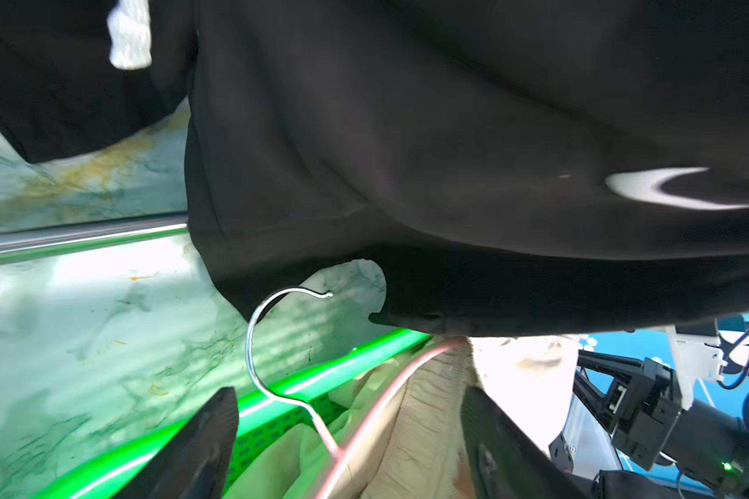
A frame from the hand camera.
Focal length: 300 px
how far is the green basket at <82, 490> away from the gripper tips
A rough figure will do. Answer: about 0.10 m
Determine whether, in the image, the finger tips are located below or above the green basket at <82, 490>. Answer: above
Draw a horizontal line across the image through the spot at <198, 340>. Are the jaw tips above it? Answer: no
